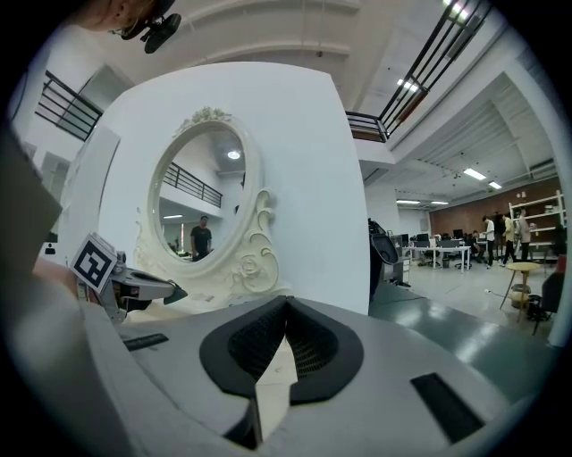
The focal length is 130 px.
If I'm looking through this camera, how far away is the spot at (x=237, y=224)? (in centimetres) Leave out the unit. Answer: 38.3
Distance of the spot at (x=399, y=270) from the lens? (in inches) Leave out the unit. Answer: 108.8
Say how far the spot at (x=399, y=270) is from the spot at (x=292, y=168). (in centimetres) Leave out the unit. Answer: 391.4
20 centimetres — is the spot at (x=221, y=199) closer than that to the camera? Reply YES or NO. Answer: NO
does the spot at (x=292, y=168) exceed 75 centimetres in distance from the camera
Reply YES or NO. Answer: NO
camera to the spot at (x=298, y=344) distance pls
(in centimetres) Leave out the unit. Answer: 8.1
